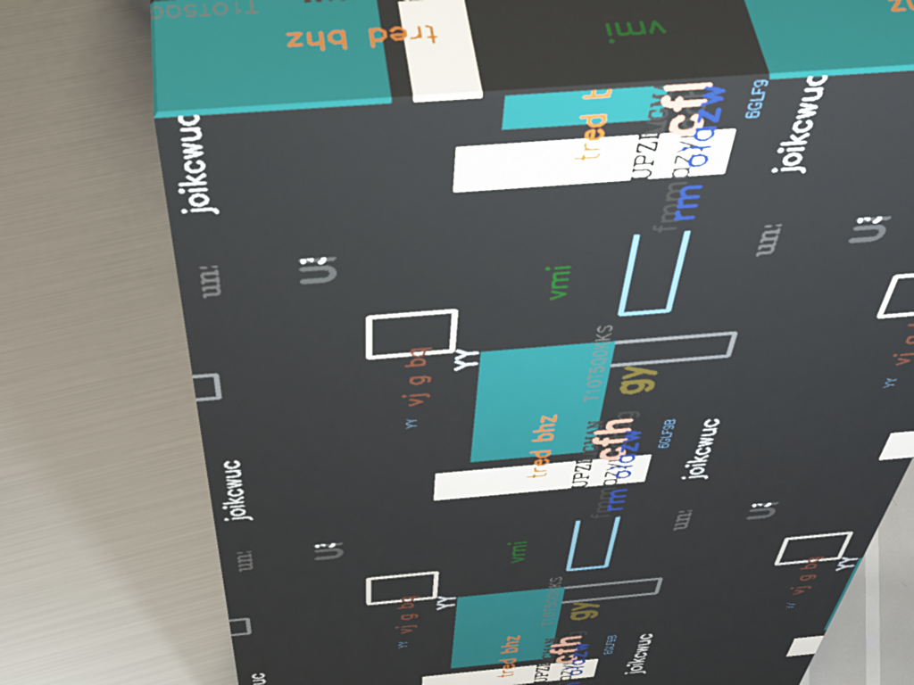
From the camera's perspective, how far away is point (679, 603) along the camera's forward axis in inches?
20.40

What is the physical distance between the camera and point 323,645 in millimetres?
509

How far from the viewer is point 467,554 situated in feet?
1.555

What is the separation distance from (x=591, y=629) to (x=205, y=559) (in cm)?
16.3

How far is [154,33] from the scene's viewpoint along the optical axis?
32.9 centimetres

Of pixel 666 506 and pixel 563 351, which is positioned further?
pixel 666 506

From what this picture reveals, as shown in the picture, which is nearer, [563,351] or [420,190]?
[420,190]

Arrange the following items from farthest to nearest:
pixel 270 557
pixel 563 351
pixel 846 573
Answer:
pixel 846 573
pixel 270 557
pixel 563 351

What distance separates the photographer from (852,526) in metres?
0.491

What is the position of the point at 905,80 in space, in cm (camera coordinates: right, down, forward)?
(9.2, -5.4, 33.6)

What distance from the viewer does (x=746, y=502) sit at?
47.1cm

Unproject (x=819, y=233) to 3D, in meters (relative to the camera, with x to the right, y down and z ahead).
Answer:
(0.083, -0.025, 0.373)

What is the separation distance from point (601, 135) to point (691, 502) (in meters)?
0.161

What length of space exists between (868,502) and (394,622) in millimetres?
147

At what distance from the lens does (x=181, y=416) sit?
2.133 ft

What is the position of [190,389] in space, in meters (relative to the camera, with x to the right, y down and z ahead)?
(-0.107, 0.019, 0.658)

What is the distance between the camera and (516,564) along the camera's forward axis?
0.483 metres

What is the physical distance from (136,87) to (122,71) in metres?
0.013

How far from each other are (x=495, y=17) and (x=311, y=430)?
125 millimetres

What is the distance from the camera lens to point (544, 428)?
0.425 m

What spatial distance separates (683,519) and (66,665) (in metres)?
0.242

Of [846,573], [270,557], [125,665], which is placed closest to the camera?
[270,557]
